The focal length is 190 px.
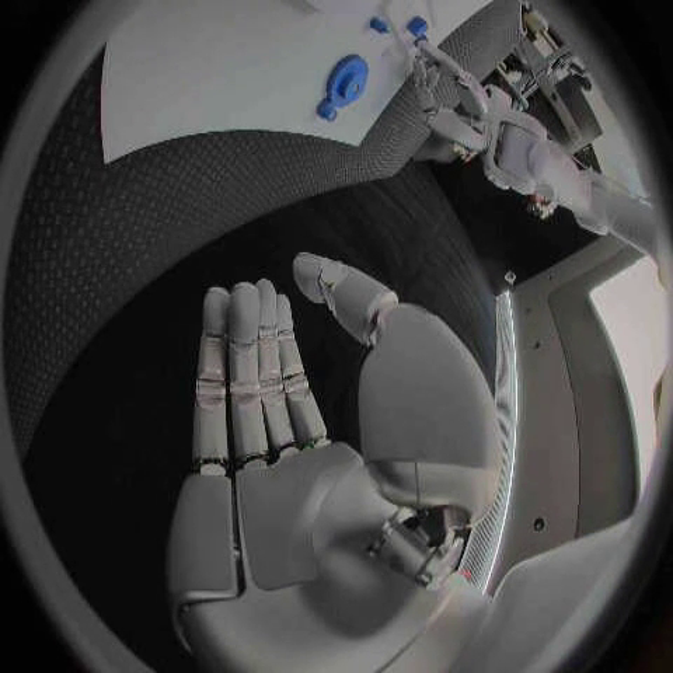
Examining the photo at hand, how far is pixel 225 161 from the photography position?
5.81 inches

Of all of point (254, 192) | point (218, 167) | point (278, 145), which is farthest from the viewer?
point (254, 192)

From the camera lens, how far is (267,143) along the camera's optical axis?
0.169m

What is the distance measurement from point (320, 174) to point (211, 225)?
213mm

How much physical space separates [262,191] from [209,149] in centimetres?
11.5

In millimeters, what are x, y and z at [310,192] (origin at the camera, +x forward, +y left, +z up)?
(333, 44, 227)

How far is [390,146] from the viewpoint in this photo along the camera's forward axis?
38.9cm

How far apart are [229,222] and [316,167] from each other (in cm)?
16.6

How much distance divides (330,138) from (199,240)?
228 millimetres

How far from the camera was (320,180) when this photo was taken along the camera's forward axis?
0.321 m

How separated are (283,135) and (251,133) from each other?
47 millimetres

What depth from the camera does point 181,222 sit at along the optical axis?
0.516ft

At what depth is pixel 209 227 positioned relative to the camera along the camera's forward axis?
203 millimetres

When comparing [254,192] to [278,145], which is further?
[254,192]

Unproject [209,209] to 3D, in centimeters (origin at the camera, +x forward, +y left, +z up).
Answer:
(18.1, 15.1, 12.3)

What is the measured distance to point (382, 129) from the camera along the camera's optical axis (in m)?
0.296

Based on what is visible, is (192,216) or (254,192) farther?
(254,192)

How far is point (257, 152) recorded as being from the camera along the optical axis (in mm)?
169

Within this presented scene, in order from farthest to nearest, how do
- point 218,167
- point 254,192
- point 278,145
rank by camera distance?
point 254,192
point 278,145
point 218,167

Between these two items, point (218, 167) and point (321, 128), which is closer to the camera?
point (218, 167)

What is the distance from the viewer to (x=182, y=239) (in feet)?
0.576

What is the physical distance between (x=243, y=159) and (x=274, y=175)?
0.068 metres

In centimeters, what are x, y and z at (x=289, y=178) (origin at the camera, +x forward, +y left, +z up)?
(25.4, 6.9, 19.8)
